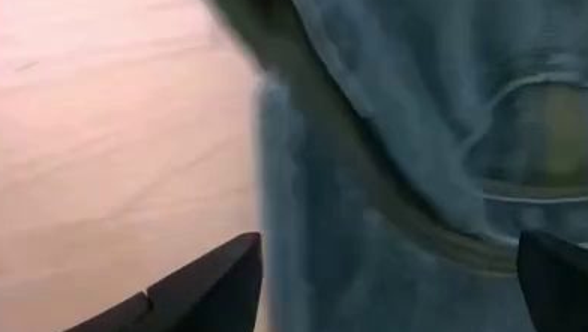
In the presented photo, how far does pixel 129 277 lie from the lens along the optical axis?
18.0 cm

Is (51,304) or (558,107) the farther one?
(51,304)

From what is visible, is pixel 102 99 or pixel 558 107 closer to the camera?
pixel 558 107

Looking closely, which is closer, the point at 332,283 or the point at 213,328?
the point at 213,328

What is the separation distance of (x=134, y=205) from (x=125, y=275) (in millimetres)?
26

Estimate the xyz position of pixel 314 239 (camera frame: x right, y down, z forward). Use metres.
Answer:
(0.007, 0.024, 0.158)

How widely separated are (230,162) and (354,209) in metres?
0.047

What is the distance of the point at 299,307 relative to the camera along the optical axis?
160mm

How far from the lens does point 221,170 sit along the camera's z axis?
0.171 m

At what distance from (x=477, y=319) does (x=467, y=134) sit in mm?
60

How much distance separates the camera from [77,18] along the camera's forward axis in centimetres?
17.7

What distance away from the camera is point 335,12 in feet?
0.493

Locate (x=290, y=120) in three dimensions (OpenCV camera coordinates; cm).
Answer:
(-0.1, -1.4, 15.6)

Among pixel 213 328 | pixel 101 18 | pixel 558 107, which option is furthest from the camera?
pixel 101 18

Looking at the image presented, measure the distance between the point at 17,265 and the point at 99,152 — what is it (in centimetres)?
5.4

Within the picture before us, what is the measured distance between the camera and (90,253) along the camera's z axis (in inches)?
7.17

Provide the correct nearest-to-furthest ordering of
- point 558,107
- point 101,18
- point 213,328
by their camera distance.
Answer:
point 213,328
point 558,107
point 101,18

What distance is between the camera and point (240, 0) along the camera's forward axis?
15.9 cm

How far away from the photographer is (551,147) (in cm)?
14.4

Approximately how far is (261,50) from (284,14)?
0.014m

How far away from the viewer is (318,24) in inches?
5.95

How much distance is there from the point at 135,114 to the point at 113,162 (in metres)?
0.019

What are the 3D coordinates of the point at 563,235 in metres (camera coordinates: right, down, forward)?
(0.083, 0.021, 0.142)
